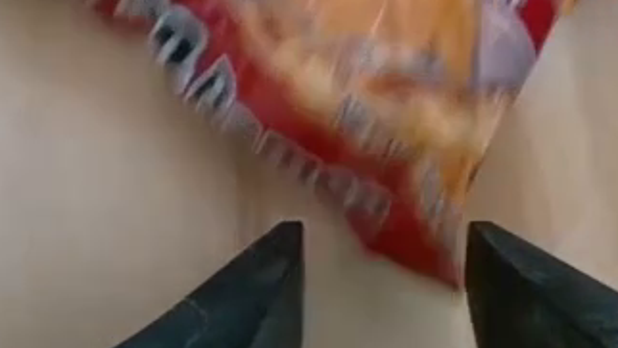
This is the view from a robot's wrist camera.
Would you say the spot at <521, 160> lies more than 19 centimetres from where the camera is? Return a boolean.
false
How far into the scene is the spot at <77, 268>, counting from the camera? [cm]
Roughly 9.9 centimetres from the viewpoint.
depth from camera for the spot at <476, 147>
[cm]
Its depth is about 9.5 centimetres.
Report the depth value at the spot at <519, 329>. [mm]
Its depth is about 84 millimetres.
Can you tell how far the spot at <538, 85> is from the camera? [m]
Depth: 0.150 metres.
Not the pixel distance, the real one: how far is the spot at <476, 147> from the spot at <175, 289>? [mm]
Somewhere around 54 millimetres.
